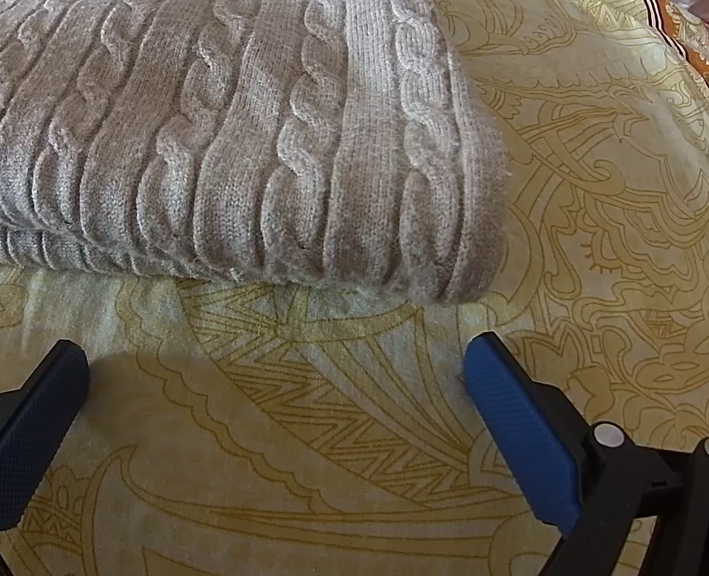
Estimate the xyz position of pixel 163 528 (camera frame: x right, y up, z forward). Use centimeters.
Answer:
(-4.0, -5.8, 8.8)

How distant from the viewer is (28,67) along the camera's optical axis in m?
0.08

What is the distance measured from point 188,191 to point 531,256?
10.6 centimetres

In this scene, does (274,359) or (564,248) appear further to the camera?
(564,248)

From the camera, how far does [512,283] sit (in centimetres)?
13.2

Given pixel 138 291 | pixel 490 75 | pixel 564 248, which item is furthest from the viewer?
pixel 490 75

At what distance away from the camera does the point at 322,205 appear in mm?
83

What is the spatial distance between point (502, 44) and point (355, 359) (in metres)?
0.17

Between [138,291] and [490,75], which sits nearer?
[138,291]

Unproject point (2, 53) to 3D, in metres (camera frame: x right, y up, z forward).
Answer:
(-0.093, 0.061, 0.082)

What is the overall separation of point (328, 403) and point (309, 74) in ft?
0.27

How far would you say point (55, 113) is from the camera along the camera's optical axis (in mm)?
81

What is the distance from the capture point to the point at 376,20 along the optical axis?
0.11 metres

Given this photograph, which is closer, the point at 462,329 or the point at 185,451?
the point at 185,451

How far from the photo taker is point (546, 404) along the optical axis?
0.281 feet

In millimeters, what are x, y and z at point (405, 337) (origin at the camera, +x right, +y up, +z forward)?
(13, -13, 119)

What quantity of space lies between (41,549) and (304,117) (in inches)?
4.96

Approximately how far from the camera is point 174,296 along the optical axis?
0.12 m

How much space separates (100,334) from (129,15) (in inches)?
3.51

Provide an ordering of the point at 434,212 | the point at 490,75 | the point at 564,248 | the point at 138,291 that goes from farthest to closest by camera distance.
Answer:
the point at 490,75 → the point at 564,248 → the point at 138,291 → the point at 434,212

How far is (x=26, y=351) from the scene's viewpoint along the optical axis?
0.10 metres

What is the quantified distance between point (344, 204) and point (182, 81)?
5.3 cm

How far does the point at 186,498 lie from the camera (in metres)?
0.09
